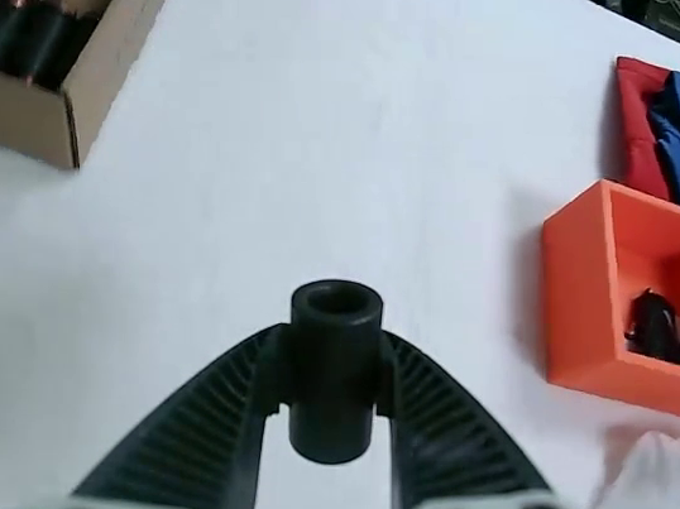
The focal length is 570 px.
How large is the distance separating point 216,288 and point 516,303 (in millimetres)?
158

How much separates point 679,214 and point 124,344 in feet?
0.940

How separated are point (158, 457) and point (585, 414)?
255 millimetres

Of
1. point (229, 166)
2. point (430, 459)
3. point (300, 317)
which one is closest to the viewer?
point (430, 459)

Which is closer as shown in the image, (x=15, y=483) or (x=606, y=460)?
(x=15, y=483)

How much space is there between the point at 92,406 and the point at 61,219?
8.5cm

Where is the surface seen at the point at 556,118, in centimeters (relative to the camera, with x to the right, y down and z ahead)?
(14.3, -9.0, 37.5)

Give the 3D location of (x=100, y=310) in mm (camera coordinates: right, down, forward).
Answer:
(-101, 24, 244)

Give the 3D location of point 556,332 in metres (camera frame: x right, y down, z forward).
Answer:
(0.113, 0.041, 0.295)

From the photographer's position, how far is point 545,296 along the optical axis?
12.25 inches

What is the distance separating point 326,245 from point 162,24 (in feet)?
0.500

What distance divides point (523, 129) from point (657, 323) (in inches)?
5.56

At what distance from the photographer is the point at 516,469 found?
0.088 meters

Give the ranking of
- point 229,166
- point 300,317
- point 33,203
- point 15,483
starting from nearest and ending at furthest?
1. point 300,317
2. point 15,483
3. point 33,203
4. point 229,166

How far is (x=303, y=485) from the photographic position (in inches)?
9.28

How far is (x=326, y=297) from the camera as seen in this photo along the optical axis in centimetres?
13.0

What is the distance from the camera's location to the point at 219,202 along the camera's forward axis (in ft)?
0.924

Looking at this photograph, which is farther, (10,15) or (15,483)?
(10,15)

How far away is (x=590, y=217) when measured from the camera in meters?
0.294

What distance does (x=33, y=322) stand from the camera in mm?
234

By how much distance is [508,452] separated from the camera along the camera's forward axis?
0.091m

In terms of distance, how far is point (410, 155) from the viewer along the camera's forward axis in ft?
1.076

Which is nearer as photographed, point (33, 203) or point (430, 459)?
point (430, 459)
